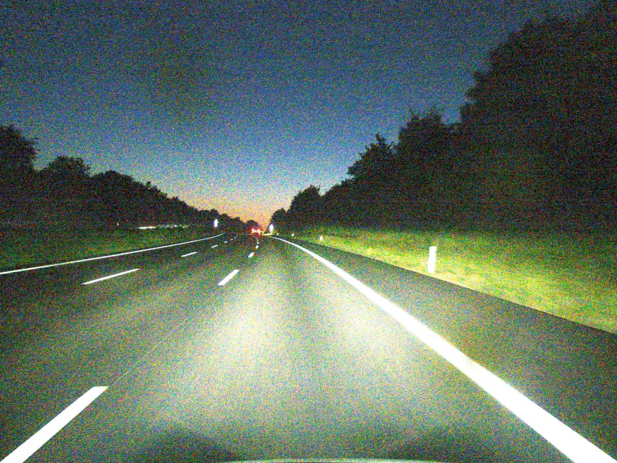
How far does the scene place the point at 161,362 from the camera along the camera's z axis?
286 inches

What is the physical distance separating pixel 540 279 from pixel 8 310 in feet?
43.9

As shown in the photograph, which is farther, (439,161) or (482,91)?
(439,161)

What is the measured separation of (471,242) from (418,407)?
25.0 m

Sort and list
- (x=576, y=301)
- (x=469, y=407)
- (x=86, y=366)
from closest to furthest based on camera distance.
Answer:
(x=469, y=407) < (x=86, y=366) < (x=576, y=301)

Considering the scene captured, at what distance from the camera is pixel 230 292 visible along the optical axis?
1524 centimetres

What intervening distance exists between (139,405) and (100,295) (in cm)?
940

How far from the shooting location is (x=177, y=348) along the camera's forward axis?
8111mm

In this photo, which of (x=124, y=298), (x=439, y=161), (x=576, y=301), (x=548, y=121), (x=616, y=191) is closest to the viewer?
(x=576, y=301)

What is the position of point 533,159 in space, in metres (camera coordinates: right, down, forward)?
(9.15, -2.79, 25.33)

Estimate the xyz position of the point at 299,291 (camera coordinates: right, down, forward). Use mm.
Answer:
(-237, 1442, 15603)

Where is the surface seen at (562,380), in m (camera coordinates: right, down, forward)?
(2.64, 1.48, 6.47)

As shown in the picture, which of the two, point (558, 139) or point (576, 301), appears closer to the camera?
point (576, 301)

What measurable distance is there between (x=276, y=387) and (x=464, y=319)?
5.75m

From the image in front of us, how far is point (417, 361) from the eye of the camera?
7.42 metres

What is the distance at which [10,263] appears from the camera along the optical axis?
969 inches

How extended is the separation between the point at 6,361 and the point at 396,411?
463 cm

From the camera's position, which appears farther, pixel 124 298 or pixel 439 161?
pixel 439 161

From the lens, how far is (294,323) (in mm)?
10394

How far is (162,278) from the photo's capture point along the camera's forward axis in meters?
19.3

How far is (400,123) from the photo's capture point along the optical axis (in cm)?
5851

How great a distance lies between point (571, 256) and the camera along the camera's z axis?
19573 mm

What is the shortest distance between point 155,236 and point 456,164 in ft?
109
